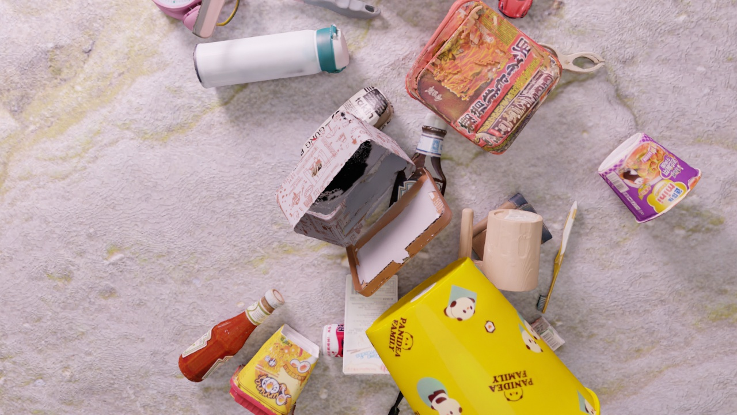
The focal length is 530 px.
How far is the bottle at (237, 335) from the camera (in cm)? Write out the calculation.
Endpoints: (182, 374), (281, 295)
True size ≈ 21.0 cm
Size in the image = sqrt((281 - 182)^2 + (374 - 295)^2) = 127 px
Depth = focal length * true size / size in the image = 530 * 21.0 / 127 = 87.6 cm
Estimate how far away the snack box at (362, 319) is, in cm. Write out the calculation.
Endpoints: (349, 274), (346, 374)
True size ≈ 15.8 cm
Size in the image = sqrt((349 - 346)^2 + (374 - 274)^2) = 100 px
Depth = focal length * true size / size in the image = 530 * 15.8 / 100 = 83.7 cm
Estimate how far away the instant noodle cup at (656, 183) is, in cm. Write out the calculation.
Endpoints: (620, 144), (675, 205)
True size ≈ 12.1 cm
Size in the image = sqrt((675 - 620)^2 + (205 - 144)^2) = 82 px
Depth = focal length * true size / size in the image = 530 * 12.1 / 82 = 78.2 cm
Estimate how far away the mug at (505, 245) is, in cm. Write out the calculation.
Endpoints: (458, 250), (540, 250)
True size ≈ 12.3 cm
Size in the image = 540 - 458 = 82 px
Depth = focal length * true size / size in the image = 530 * 12.3 / 82 = 79.5 cm
